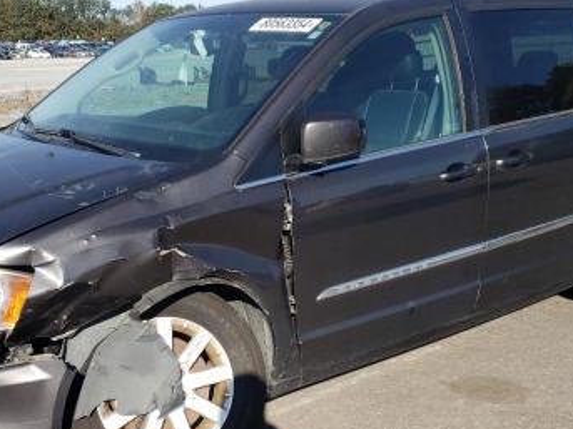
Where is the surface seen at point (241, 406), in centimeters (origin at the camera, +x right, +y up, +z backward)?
(-18, -77, -334)

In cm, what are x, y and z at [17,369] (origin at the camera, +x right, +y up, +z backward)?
(-91, -52, -277)

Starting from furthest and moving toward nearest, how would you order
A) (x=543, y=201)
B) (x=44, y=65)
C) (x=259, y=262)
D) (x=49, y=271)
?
(x=44, y=65), (x=543, y=201), (x=259, y=262), (x=49, y=271)

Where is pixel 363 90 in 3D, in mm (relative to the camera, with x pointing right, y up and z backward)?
(341, 551, -3857)

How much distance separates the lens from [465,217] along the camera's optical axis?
13.6 feet

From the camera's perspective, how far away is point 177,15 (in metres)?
4.84

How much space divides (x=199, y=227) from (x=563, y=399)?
7.07 feet

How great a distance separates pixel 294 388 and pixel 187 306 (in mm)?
743

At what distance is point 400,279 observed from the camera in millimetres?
3922

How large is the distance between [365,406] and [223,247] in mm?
1308

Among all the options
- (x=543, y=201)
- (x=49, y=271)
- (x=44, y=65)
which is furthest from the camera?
(x=44, y=65)

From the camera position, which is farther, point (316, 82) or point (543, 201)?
point (543, 201)

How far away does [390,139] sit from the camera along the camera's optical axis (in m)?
3.94

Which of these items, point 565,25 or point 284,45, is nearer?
point 284,45

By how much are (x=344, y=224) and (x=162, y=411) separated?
3.68 ft

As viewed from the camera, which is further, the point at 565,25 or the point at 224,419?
the point at 565,25

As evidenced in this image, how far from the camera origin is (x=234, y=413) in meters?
3.32

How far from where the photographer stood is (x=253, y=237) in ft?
11.0

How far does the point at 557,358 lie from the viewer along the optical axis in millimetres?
4750

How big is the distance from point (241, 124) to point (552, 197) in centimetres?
201

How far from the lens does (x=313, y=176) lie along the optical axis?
3565mm

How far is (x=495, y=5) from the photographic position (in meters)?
4.53

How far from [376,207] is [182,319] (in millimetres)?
1069
